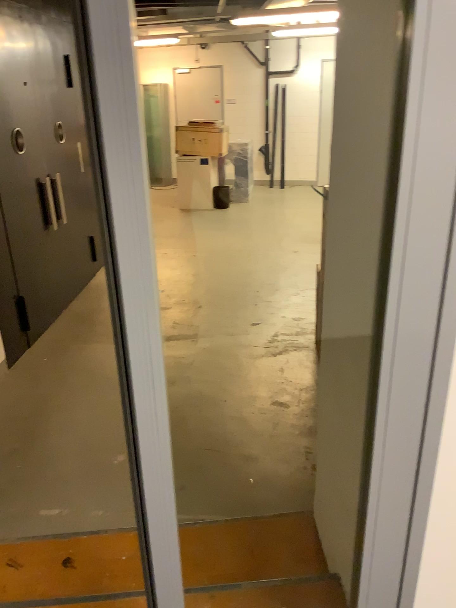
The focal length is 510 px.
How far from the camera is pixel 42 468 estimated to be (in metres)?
2.70

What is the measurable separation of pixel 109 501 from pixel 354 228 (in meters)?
1.82

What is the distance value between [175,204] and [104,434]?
1712 mm

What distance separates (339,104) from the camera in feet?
4.48

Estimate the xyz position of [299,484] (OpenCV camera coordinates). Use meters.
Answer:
(0.37, 0.95, 2.57)

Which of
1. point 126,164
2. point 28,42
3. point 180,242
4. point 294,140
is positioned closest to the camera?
point 126,164

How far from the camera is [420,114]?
753mm

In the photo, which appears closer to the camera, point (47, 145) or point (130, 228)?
point (130, 228)

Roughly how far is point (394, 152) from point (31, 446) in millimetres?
2695

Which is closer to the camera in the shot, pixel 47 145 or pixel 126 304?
pixel 126 304

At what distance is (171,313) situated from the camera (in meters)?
1.97

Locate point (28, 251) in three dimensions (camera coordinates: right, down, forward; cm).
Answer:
(-156, -36, 396)

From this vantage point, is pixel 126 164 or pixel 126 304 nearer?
pixel 126 164

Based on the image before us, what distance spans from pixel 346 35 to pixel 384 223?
0.66 meters

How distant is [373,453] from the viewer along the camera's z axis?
0.99m

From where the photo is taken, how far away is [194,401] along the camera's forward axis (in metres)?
3.29

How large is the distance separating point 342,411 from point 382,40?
39.5 inches

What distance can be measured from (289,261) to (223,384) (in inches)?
38.2

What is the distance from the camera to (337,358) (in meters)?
1.53

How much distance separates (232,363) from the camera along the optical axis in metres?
3.71

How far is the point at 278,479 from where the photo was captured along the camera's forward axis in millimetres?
2588

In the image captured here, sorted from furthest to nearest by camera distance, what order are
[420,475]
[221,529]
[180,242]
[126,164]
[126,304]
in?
[221,529] → [180,242] → [420,475] → [126,304] → [126,164]

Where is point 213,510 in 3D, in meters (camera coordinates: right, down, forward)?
(-0.06, 1.00, 2.38)
